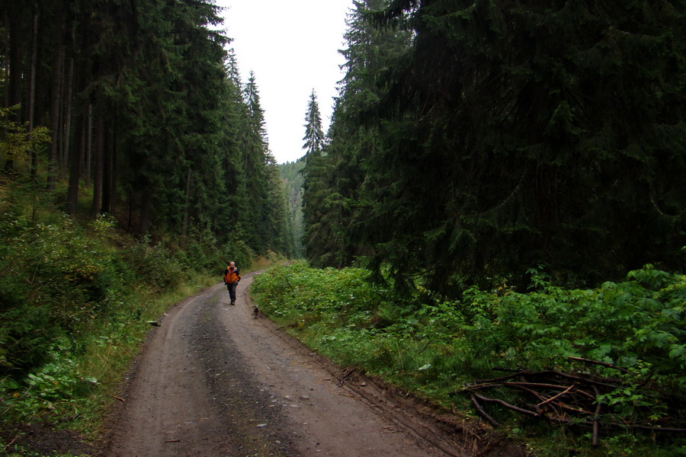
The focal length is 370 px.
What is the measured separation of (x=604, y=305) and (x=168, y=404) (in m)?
5.78

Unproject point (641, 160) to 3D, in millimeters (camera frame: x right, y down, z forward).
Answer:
(4515, -1032, 5605)

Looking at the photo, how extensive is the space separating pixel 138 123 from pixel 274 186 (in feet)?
149

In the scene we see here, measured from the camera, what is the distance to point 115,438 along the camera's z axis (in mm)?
4316

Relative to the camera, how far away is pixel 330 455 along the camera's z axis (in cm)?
384

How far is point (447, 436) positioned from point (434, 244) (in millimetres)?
3843

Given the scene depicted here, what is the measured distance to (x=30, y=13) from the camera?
642 inches

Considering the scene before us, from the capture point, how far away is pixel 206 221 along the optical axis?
32.8 m

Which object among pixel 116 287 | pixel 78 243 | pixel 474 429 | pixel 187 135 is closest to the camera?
pixel 474 429

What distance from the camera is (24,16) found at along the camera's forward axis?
17.2m

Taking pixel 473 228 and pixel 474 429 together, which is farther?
pixel 473 228

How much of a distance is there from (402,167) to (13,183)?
949 centimetres

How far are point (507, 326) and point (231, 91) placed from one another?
39.4m

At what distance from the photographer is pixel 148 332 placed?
10.5 m

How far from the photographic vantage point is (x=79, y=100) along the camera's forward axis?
15.3 meters

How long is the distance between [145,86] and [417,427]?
19.0 m

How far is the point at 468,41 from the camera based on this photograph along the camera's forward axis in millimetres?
6887

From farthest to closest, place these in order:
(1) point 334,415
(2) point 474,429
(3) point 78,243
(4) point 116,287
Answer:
(4) point 116,287
(3) point 78,243
(1) point 334,415
(2) point 474,429

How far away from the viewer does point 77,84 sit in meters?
18.8

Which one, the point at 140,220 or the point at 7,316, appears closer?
the point at 7,316

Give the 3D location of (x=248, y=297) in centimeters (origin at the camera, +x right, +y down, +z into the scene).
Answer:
(-485, 355, 1908)

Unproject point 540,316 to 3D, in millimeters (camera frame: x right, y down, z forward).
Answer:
(2723, 1212, 5102)

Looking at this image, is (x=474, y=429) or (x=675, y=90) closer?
(x=474, y=429)
